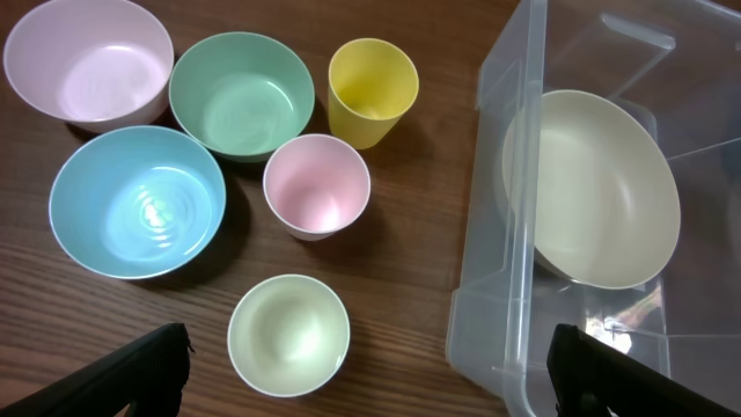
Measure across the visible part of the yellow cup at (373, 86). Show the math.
True size: about 9.2 cm
Edges: (373, 38), (373, 145)
Size in the image = 145 - 38 = 107 px
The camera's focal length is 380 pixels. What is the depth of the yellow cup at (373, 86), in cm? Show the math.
Distance from the camera = focal length * true size / size in the image = 380 * 9.2 / 107 = 32.7 cm
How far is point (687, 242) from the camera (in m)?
0.40
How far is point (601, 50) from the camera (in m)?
0.39
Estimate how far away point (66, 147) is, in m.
0.32
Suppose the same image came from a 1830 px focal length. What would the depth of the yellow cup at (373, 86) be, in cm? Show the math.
Distance from the camera = focal length * true size / size in the image = 1830 * 9.2 / 107 = 157.3 cm
